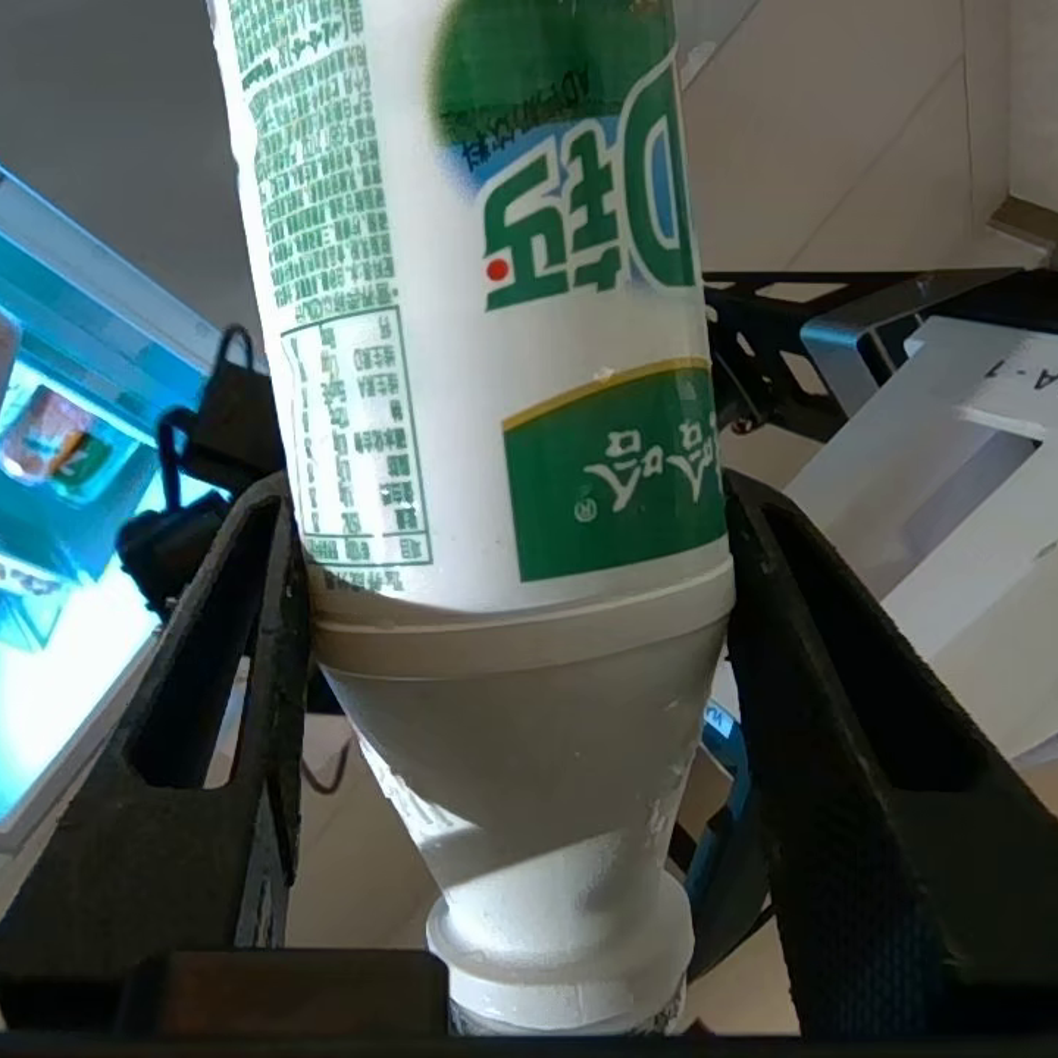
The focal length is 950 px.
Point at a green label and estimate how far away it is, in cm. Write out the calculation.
Position in the image: (613, 468)
Opposite edges: (601, 384), (629, 562)
Size in pixels = sqrt((629 - 601)^2 + (562 - 384)^2) = 180 px
Physical size ≈ 1.7 cm
Depth = focal length * physical size / size in pixels = 950 * 1.7 / 180 = 9.0 cm
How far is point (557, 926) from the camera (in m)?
0.105
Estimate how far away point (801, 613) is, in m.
0.087
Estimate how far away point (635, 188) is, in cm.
8.6
